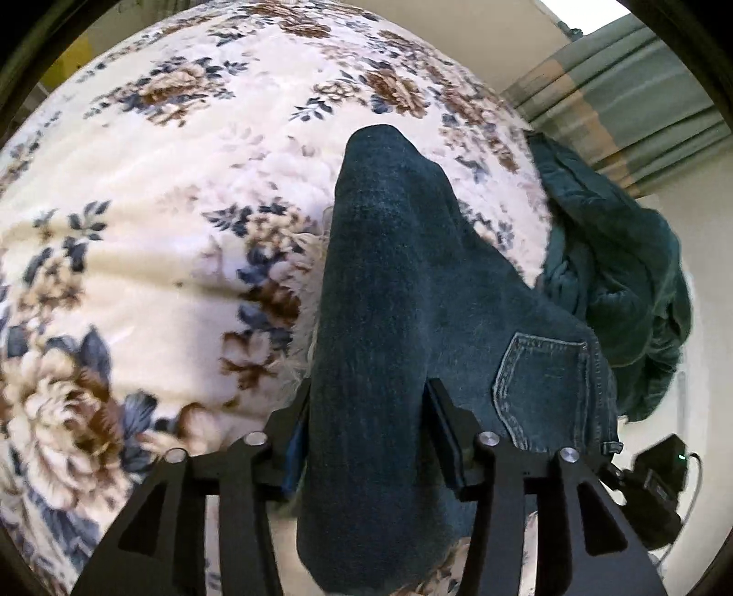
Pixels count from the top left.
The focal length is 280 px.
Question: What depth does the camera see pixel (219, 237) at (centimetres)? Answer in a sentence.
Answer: The z-distance from the camera to pixel (219, 237) is 22.5 centimetres.

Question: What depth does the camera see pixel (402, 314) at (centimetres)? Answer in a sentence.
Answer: The z-distance from the camera to pixel (402, 314) is 9.5 centimetres.

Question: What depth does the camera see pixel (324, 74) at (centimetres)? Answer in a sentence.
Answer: The z-distance from the camera to pixel (324, 74) is 35.6 centimetres.

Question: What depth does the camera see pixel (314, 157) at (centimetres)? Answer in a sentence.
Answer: The z-distance from the camera to pixel (314, 157) is 30.1 centimetres.

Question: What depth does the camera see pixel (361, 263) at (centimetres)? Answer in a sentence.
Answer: The z-distance from the camera to pixel (361, 263) is 9.6 centimetres.

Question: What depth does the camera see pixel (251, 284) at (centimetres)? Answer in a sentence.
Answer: The z-distance from the camera to pixel (251, 284) is 23.2 centimetres.

